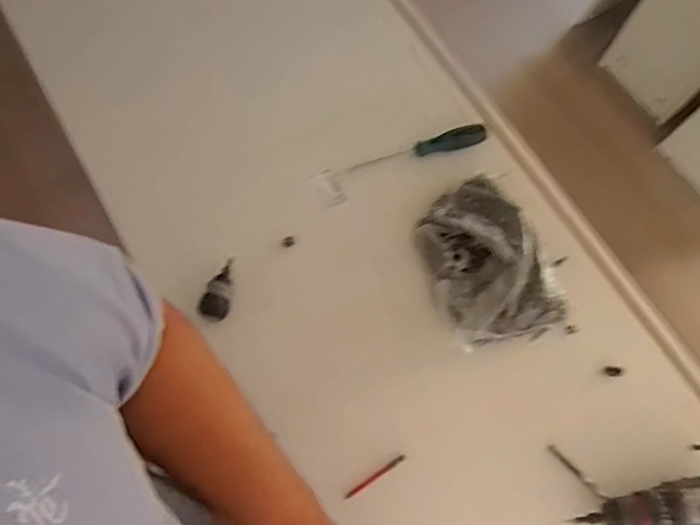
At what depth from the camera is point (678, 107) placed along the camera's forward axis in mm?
1769

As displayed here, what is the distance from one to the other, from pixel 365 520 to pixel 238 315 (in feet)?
0.990

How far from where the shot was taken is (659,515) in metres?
0.640

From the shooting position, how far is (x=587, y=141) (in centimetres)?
216.3

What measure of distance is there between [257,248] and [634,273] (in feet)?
6.736

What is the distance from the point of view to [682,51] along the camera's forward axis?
164.6 cm

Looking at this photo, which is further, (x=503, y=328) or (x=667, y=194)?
(x=667, y=194)

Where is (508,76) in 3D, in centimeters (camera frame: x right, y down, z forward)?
(60.3, -70.9, 209.8)

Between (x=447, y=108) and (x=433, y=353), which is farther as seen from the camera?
(x=447, y=108)

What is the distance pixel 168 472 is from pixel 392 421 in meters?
0.352

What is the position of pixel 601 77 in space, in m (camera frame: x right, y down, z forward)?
(0.886, -0.652, 1.945)

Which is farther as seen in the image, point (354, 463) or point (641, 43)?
point (641, 43)

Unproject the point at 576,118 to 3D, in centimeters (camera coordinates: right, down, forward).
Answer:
(86.2, -54.8, 210.1)

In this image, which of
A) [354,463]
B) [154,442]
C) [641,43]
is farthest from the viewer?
[641,43]

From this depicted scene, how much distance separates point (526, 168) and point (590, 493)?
0.457 m

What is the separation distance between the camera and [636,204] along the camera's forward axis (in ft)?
7.278

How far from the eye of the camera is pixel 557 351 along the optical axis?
29.43 inches

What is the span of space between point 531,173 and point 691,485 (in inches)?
18.04

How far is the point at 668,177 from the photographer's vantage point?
2119 mm

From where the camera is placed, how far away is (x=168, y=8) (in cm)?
112.5

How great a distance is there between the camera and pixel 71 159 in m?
1.584

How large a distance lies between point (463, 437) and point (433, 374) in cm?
8.7

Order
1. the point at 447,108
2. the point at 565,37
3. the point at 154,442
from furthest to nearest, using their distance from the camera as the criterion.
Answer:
the point at 565,37 > the point at 447,108 > the point at 154,442
